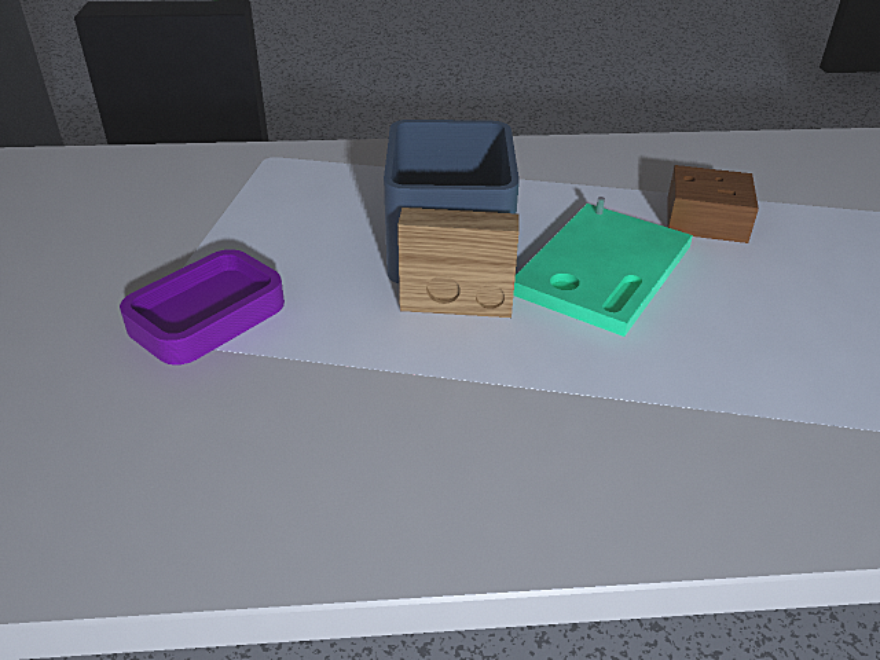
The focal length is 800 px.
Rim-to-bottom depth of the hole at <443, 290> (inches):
0.2 inches
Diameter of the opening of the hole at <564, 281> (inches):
0.8 inches
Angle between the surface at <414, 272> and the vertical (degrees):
0 deg
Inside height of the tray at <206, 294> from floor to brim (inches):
0.5 inches
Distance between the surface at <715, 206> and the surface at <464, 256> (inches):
8.9 inches
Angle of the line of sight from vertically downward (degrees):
51 deg
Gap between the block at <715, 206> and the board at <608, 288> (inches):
0.4 inches
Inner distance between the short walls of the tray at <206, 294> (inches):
3.3 inches
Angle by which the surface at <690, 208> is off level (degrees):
89 deg
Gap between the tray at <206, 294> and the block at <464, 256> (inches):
3.2 inches
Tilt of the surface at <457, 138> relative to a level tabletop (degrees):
90 deg
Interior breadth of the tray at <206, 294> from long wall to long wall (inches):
2.1 inches
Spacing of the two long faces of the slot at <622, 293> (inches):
0.5 inches
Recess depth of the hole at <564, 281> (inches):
0.3 inches
